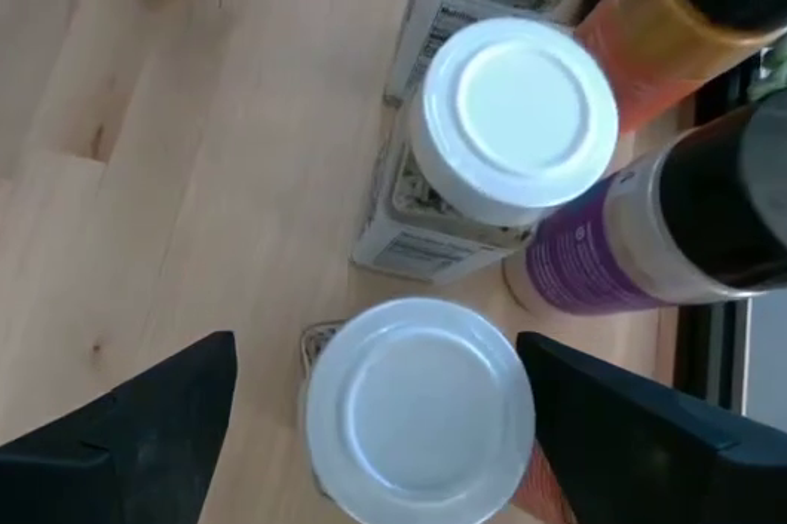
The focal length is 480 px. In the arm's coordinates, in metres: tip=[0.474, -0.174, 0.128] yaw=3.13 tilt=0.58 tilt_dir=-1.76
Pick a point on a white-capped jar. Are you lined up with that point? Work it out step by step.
White-capped jar: at (420, 408)
Where the gripper would land: (379, 350)
Offset right in the picture ≈ 0.004 m
Offset up in the picture ≈ -0.012 m
Picture right, in the arm's axes = (cos(yaw), sin(yaw)) = (cos(3.13), sin(3.13)) = (-1.000, 0.012)
Picture up, in the arm's axes = (-sin(yaw), cos(yaw)) = (-0.012, -1.000)
Move = offset right × picture right + offset up × picture up = 0.004 × (-1.000, 0.012) + (-0.012) × (-0.012, -1.000) = (-0.004, 0.012) m
Goal = tip + move = (0.474, -0.174) + (-0.004, 0.012) = (0.470, -0.162) m
Length of the move = √((-0.004)² + 0.012²) = 0.013 m
Lined up (within 0.02 m)? 0.013 < 0.02, so yes
